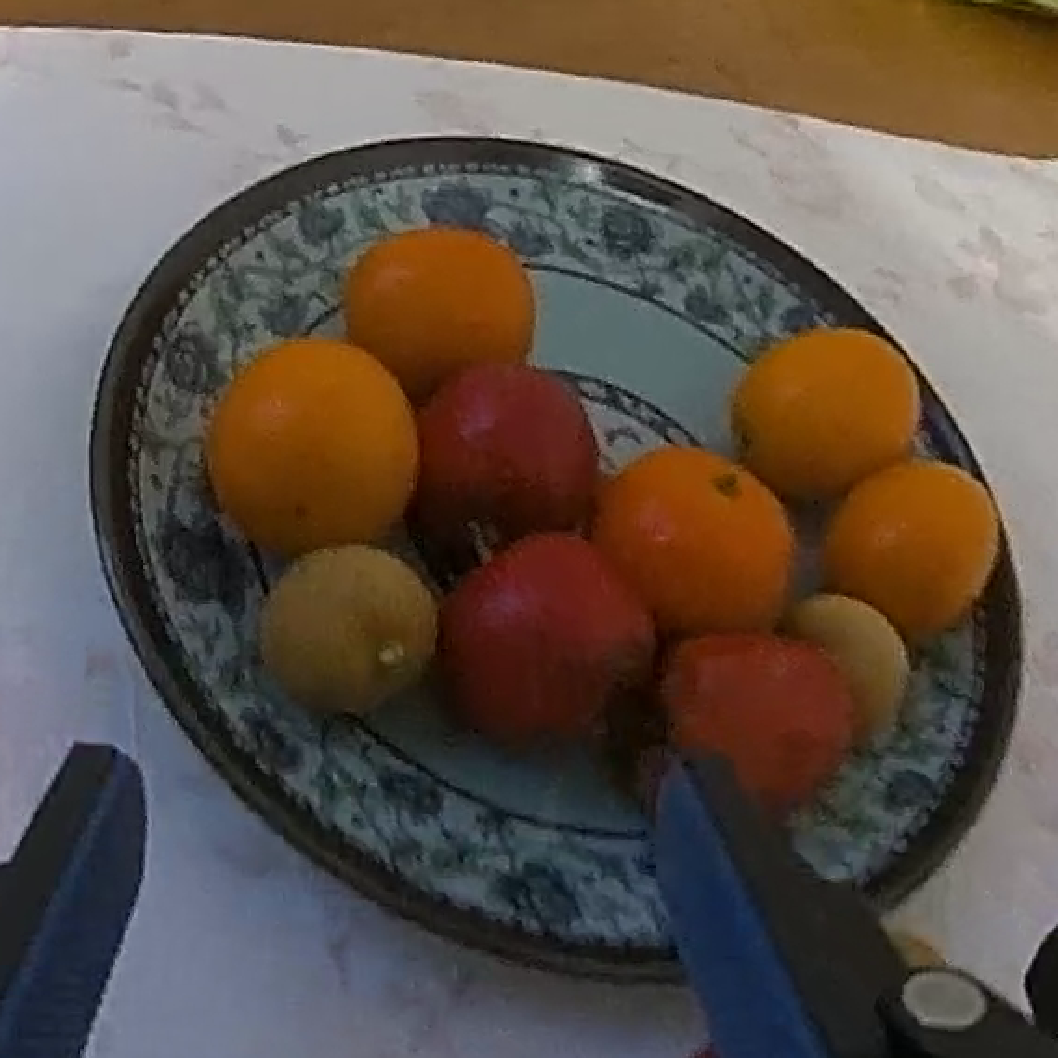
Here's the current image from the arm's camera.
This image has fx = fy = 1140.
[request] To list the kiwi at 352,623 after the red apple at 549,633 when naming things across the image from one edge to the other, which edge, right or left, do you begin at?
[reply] right
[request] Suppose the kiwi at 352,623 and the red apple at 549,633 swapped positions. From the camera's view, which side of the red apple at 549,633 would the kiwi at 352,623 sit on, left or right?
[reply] right
